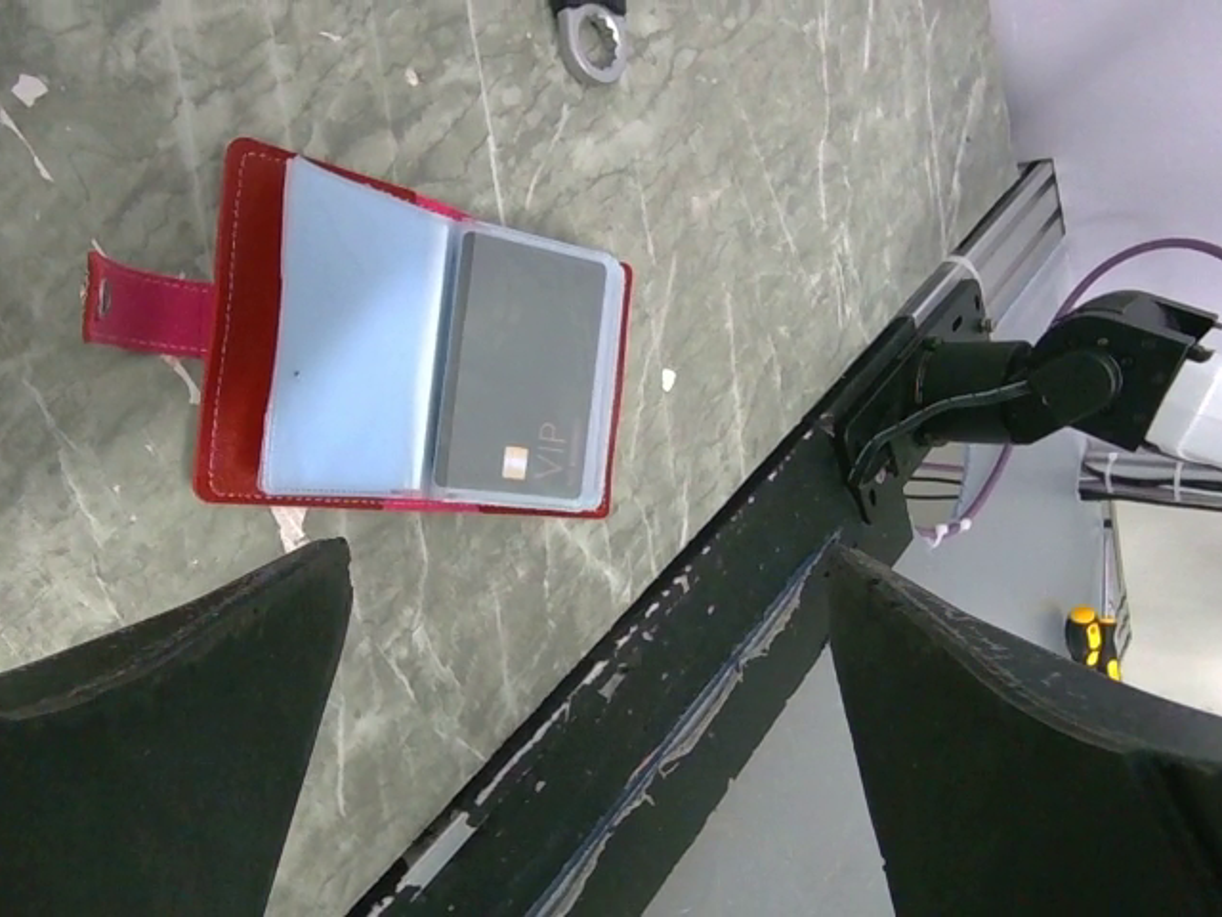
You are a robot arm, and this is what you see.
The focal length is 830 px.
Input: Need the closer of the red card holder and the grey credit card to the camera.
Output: the red card holder
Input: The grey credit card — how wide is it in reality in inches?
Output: about 2.1 in
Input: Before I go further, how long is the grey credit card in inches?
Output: about 3.4 in
